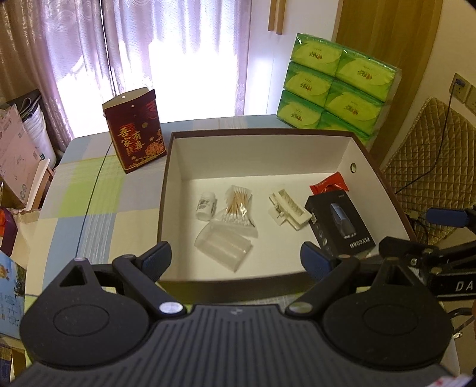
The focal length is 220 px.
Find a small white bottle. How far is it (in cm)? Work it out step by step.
Location: (206, 205)
Opposite edges: (203, 221), (210, 192)
Size in the image = sqrt((210 - 203)^2 + (221 - 192)^2) = 30 px
Real size ≈ 5.2 cm
Depth = focal length * real size / size in the image = 220 * 5.2 / 30 = 38.1 cm
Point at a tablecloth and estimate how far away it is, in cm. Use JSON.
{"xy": [89, 202], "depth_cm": 38.6}
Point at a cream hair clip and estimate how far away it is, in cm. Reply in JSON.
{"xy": [287, 208], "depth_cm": 37.1}
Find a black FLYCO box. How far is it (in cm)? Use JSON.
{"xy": [341, 228], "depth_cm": 32.8}
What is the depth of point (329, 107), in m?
0.47
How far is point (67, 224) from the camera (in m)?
0.35
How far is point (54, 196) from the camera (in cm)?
38.3
